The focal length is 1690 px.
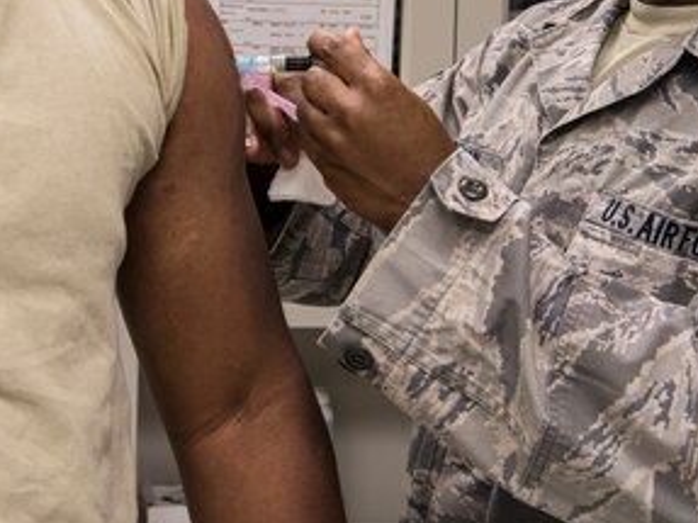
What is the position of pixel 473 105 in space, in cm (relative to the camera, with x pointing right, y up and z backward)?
(13, 16, -172)

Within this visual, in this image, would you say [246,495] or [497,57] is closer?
[246,495]

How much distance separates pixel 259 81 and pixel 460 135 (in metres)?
0.30

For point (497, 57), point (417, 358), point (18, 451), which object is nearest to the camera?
point (18, 451)

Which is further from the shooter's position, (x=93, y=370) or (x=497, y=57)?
(x=497, y=57)

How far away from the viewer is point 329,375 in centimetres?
245

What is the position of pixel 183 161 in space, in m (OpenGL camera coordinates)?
(-0.13, 0.08, -1.31)

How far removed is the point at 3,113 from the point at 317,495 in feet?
1.43

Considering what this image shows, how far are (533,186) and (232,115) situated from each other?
0.31 meters

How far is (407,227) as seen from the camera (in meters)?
1.33

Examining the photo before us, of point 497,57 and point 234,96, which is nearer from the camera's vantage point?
point 234,96

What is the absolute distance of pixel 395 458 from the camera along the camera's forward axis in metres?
2.48

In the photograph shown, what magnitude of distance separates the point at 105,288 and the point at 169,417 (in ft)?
0.69

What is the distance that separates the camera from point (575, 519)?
4.37 feet

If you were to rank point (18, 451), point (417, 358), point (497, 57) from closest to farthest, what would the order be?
point (18, 451), point (417, 358), point (497, 57)

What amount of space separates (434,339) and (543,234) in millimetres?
122

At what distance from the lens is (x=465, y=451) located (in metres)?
1.34

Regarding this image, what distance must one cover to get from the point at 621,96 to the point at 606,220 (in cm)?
11

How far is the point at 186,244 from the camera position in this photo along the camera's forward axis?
1.32m

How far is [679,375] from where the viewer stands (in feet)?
4.22

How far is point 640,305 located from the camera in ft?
4.42

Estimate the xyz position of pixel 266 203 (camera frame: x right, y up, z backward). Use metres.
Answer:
(-0.08, 0.05, -1.57)

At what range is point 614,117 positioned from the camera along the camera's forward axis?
1.50 m
